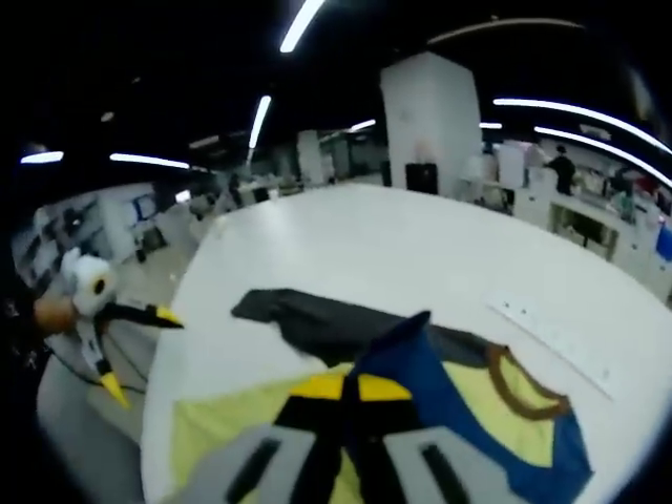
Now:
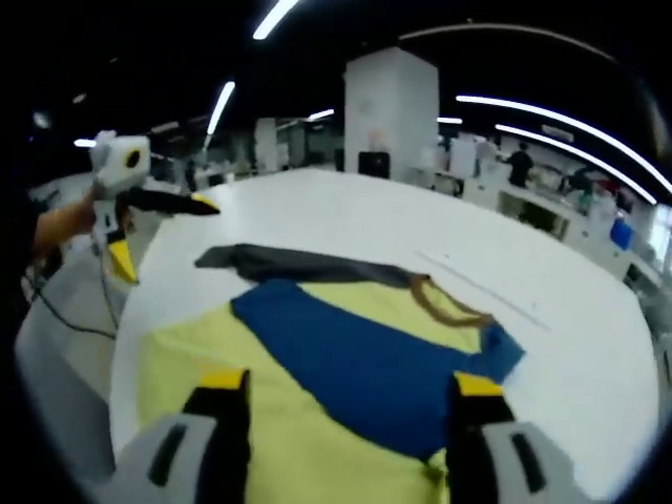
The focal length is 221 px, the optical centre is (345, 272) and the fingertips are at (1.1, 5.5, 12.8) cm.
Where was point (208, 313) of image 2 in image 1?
[247, 388]
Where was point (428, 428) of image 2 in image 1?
out of view
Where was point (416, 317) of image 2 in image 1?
[493, 409]
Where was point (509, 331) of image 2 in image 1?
[580, 414]
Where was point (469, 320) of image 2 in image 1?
[548, 409]
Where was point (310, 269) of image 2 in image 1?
[371, 338]
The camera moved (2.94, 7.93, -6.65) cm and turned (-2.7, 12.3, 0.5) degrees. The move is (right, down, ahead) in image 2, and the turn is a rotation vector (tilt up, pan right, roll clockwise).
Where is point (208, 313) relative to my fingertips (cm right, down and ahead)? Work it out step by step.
Match in image 1: (247, 388)
Lens distortion: too large to triangulate
Depth ≈ 26.8 cm
Right of the camera ≈ -19.6 cm
Down from the camera ≈ 5.9 cm
Offset = (right, down, depth) - fingertips = (-19.6, 5.9, 26.8) - (1.1, 5.5, 12.8) = (-20.7, 0.4, 14.0) cm
If I closed now, would that point be between the fingertips? no
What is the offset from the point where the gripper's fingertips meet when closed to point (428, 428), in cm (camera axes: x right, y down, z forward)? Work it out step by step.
Match in image 1: out of view, so can't triangulate
Depth ≈ 14.1 cm
Right of the camera ≈ 7.0 cm
Down from the camera ≈ 13.2 cm
Offset = (right, down, depth) - fingertips = (7.0, 13.2, 14.1) - (1.1, 5.5, 12.8) = (5.9, 7.7, 1.3) cm
If I closed now, would that point be between the fingertips? no
